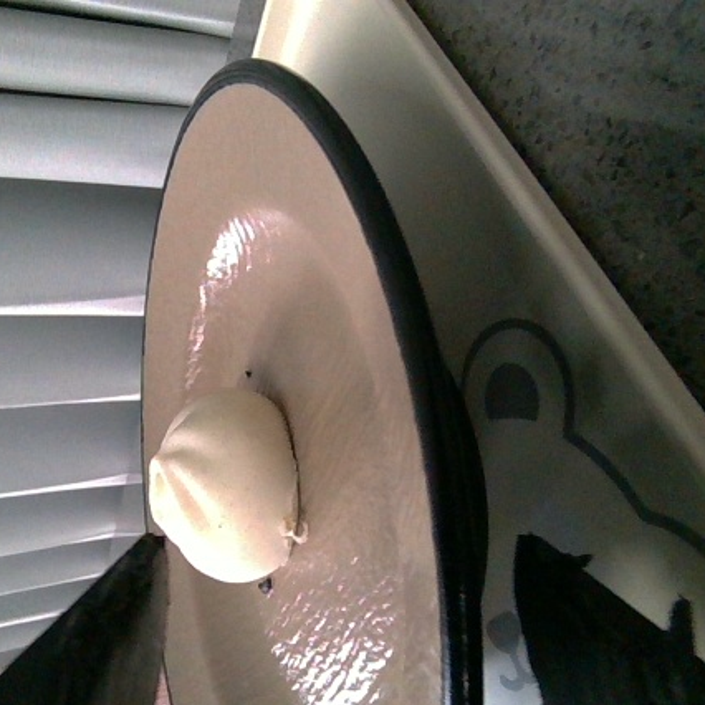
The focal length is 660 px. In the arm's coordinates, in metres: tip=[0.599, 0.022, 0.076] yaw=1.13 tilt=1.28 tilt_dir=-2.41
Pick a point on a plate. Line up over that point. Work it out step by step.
Plate: pixel (333, 679)
Spot straight below the gripper: (325, 552)
Error right in the image: about -0.055 m
Error up in the image: about -0.057 m
Image right, in the arm's axes = (cos(yaw), sin(yaw)) = (cos(1.13), sin(1.13)) = (0.427, 0.904)
Image up, in the arm's axes = (-sin(yaw), cos(yaw)) = (-0.904, 0.427)
Move = error right * image right + error up * image up = -0.055 * (0.427, 0.904) + (-0.057) * (-0.904, 0.427) = (0.028, -0.074) m
Goal = tip + move = (0.599, 0.022) + (0.028, -0.074) = (0.627, -0.052) m
Length of the move = sqrt(0.028^2 + (-0.074)^2) = 0.079 m
Already lined up (within 0.02 m)? 0.079 >= 0.02, so no
